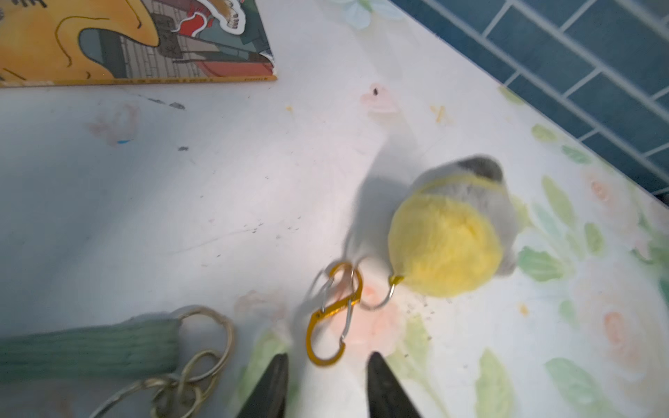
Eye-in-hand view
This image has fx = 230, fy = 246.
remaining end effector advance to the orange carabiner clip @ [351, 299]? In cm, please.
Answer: Close to 3.9 centimetres.
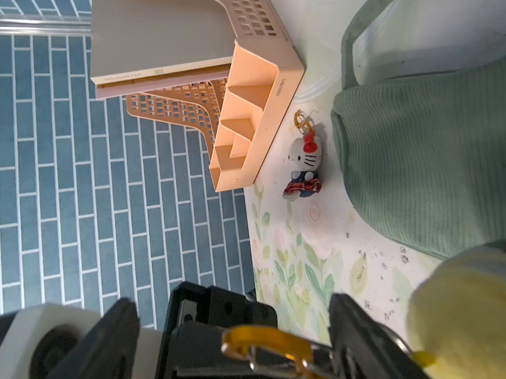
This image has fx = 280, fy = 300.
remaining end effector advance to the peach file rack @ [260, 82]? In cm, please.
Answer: Close to 40.2 centimetres.
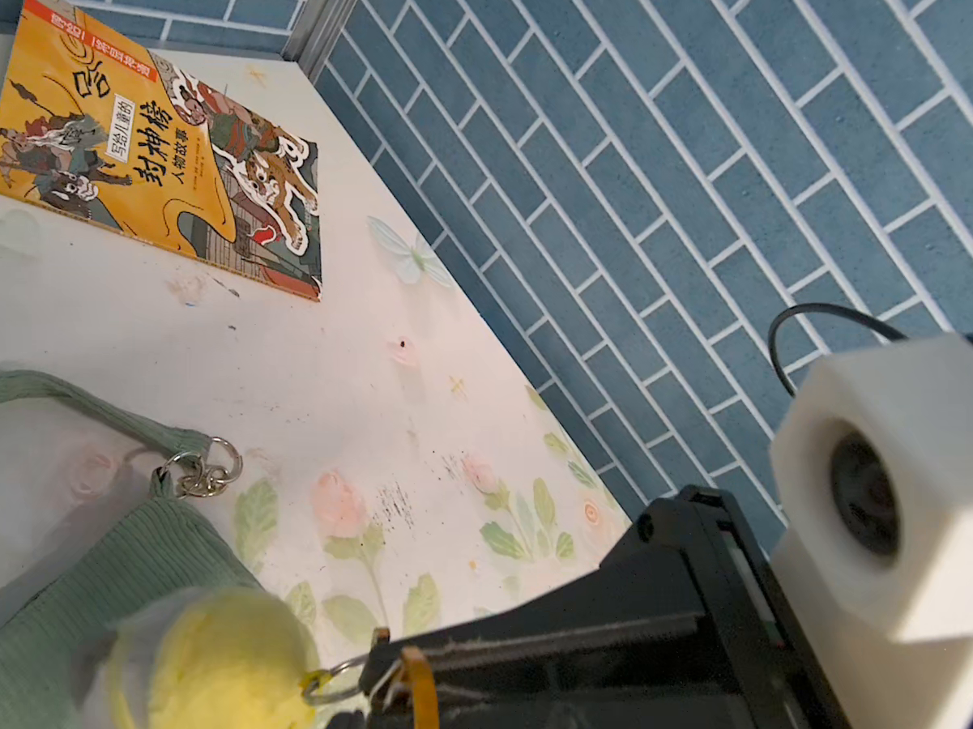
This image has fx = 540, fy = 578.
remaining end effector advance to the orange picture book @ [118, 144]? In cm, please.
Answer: Close to 36.8 centimetres.
